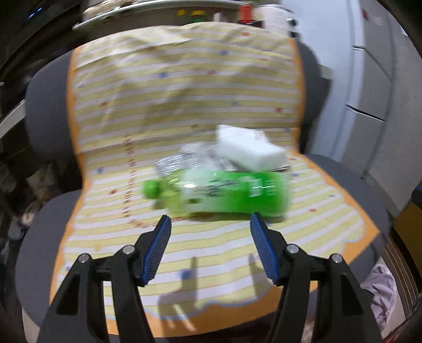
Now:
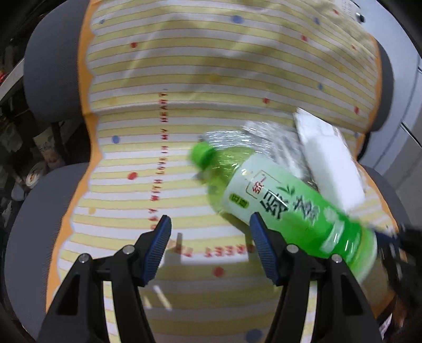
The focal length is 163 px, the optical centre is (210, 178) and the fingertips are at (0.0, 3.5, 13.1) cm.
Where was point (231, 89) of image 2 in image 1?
[168, 124]
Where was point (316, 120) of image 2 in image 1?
[233, 130]
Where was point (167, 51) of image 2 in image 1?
[124, 107]
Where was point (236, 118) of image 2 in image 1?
[176, 143]
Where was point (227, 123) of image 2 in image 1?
[170, 148]
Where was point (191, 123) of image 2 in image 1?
[147, 152]
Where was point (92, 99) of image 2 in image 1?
[81, 143]
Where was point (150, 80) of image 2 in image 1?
[117, 127]
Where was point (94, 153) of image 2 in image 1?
[85, 182]
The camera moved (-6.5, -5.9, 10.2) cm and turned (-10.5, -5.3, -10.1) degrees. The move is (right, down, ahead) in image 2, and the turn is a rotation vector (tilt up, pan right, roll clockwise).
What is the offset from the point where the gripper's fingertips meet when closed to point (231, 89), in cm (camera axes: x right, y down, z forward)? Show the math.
Match in image 1: (168, 124)
Lens distortion: too large to triangulate
Estimated depth: about 20.6 cm
Right of the camera: about 2.9 cm
Down from the camera: about -12.7 cm
From the fingertips = (right, down, depth) - fingertips = (2.9, -12.7, 20.6) - (0.0, 3.5, 13.1) = (2.9, -16.2, 7.5) cm
Between the fingers? no
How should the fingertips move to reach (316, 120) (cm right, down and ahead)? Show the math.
Match in image 1: (233, 130)
Lens distortion: too large to triangulate
Estimated depth: about 22.2 cm
Right of the camera: about 18.0 cm
Down from the camera: about -9.9 cm
From the fingertips = (right, down, depth) - fingertips = (18.0, -9.9, 22.2) - (0.0, 3.5, 13.1) = (18.0, -13.4, 9.1) cm
Between the fingers? no
